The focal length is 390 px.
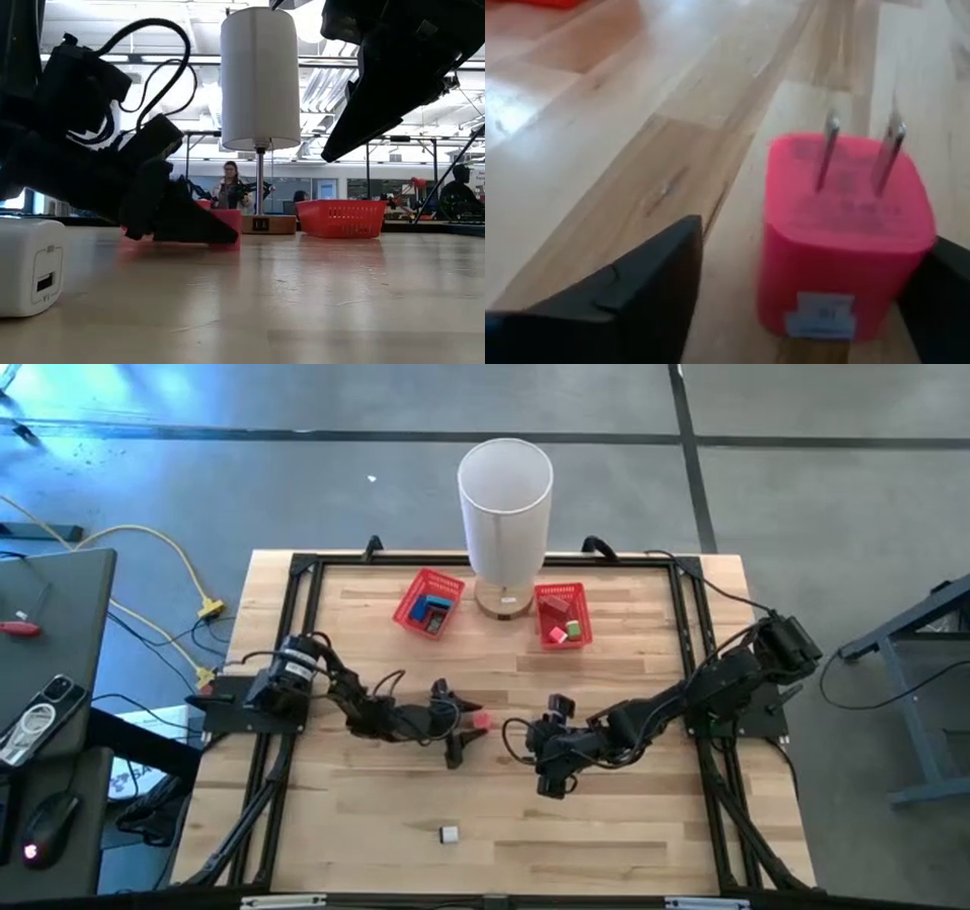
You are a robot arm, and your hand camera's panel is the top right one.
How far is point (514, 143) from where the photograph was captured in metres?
0.148

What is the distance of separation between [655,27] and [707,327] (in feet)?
0.609

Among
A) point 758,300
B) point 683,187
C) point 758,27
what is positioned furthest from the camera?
point 758,27

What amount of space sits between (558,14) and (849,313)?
0.778 ft

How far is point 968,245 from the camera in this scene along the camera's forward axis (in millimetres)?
117

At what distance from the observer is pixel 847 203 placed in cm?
7.7

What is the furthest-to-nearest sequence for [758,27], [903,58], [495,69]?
[758,27], [903,58], [495,69]

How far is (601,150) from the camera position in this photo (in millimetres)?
146

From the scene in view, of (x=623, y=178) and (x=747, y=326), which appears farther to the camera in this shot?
(x=623, y=178)

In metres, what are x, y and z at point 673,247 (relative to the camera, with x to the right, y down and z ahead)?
(-0.011, 0.014, 0.086)

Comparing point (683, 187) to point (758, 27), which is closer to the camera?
point (683, 187)

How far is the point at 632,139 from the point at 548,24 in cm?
12.2

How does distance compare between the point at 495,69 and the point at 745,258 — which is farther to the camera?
the point at 495,69

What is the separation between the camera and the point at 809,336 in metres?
0.093

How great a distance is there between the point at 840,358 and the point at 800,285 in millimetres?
28

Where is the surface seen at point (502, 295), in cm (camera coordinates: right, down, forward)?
(-5.7, 2.9, 10.4)

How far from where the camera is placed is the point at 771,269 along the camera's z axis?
0.081 meters

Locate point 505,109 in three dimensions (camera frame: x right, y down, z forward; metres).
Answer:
(-0.090, -0.030, 0.163)

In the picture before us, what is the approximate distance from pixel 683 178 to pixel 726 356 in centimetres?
6.2

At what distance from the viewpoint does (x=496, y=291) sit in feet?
0.343

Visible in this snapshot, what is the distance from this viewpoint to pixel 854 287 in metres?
0.077

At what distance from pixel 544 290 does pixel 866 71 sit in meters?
0.175

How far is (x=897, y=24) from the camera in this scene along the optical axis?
0.811 feet
